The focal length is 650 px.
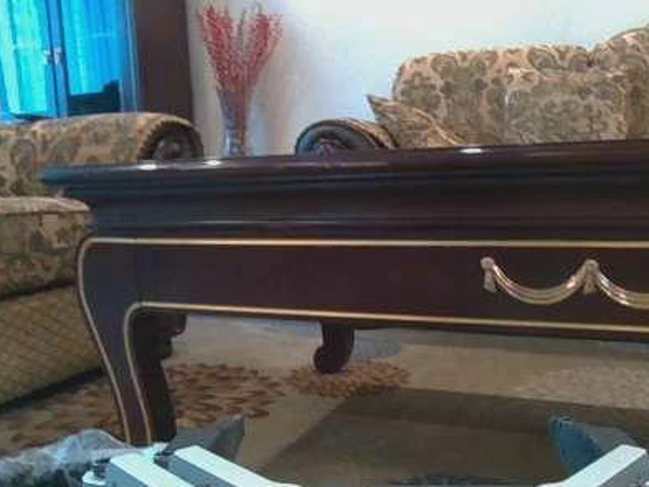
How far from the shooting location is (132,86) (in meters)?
3.020

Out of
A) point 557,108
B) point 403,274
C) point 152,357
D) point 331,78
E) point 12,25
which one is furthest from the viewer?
point 12,25

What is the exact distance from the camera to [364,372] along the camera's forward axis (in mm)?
1611

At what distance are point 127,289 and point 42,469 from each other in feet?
1.508

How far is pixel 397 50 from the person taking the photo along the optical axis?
9.477ft

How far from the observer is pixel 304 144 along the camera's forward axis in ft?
6.922

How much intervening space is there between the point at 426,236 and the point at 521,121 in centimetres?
165.7

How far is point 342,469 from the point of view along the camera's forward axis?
42.11 inches

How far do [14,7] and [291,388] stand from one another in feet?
8.951

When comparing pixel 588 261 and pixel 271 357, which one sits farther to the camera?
pixel 271 357

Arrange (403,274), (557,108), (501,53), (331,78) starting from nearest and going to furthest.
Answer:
(403,274), (557,108), (501,53), (331,78)

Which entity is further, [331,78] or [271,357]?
[331,78]

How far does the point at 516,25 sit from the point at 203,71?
1.537m

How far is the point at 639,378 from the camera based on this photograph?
1442 millimetres

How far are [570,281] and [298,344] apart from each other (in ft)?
4.204

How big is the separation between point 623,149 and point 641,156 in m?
0.019

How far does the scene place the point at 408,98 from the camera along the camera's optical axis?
256.4 centimetres

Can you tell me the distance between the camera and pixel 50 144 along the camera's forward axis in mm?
1818

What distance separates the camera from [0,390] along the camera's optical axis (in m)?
1.357

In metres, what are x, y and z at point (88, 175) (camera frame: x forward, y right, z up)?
(0.925, -0.326, 0.093)

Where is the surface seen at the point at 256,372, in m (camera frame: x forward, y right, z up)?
(1.652, -0.171, -0.330)

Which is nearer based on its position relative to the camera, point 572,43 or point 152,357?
point 152,357

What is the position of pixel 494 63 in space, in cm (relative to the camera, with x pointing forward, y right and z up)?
(243.5, 64.2, 67.6)
